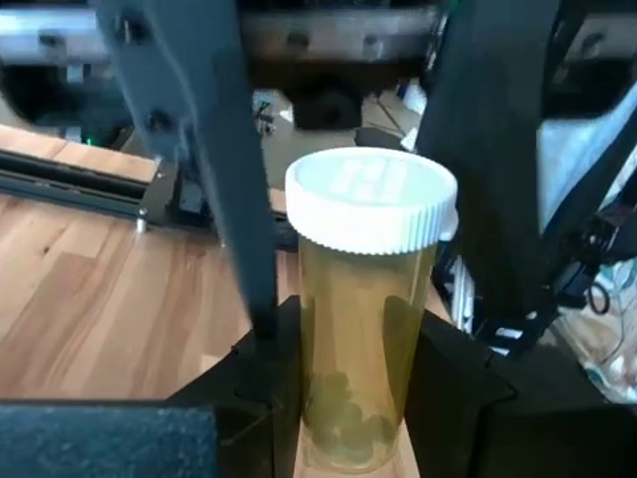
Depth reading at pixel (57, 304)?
~39.6 cm.
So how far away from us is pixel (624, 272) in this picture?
~234.7 cm.
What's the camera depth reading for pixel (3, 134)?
~61.2 cm.
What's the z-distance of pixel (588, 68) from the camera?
~12.4 cm.
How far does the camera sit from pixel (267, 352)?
~7.3 cm.
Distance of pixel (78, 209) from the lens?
~52.5 cm.
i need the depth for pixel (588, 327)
~243.2 cm.
